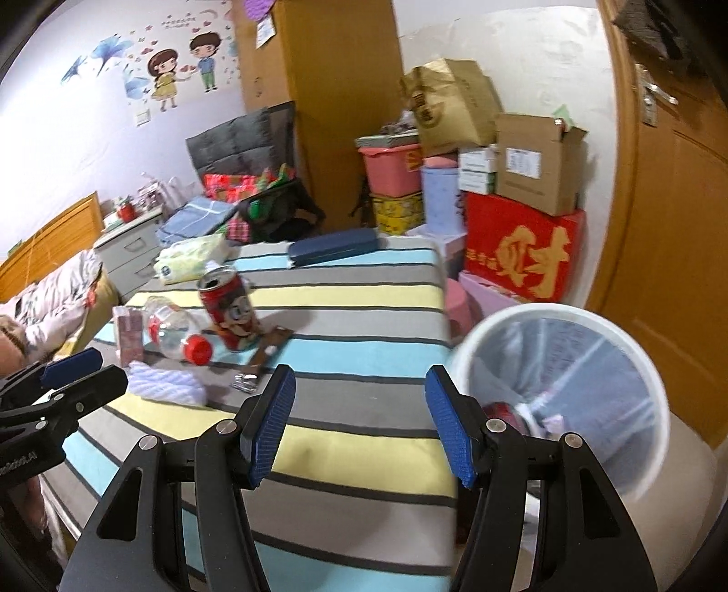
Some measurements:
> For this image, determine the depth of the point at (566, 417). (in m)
0.262
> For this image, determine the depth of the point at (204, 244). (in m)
0.448
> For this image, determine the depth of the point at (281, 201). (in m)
0.843
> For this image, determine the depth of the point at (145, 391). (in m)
0.214
